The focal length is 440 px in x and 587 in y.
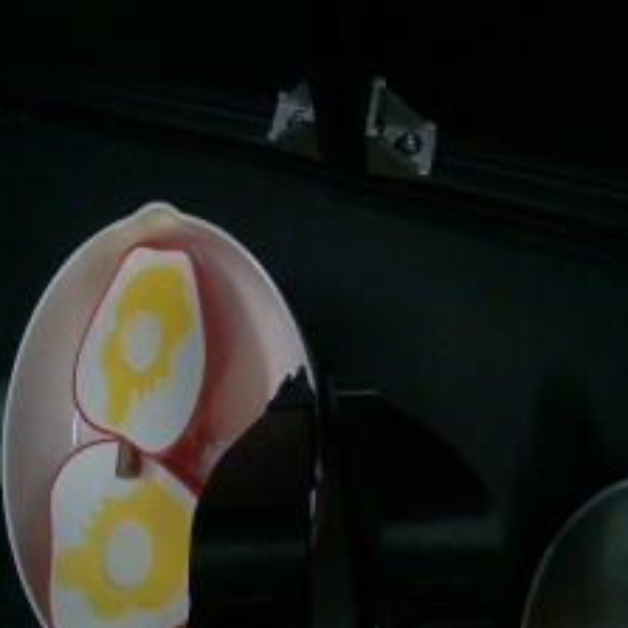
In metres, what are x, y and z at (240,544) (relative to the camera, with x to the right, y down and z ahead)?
(-0.012, 0.028, 0.070)

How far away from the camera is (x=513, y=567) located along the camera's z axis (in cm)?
24.7

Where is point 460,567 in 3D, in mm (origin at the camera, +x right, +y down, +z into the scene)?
(24, 31, 71)

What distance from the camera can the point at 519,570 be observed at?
0.807ft

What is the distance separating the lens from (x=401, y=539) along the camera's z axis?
0.234 feet

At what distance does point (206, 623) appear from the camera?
6.8cm

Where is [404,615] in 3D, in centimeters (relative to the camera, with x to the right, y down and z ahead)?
(1.4, 3.6, 7.0)

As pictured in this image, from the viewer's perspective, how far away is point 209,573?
6.9 centimetres

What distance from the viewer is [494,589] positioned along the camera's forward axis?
0.071 metres

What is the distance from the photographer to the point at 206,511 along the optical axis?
73 mm

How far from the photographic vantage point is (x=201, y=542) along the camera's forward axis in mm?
70

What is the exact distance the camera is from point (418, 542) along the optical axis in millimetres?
71
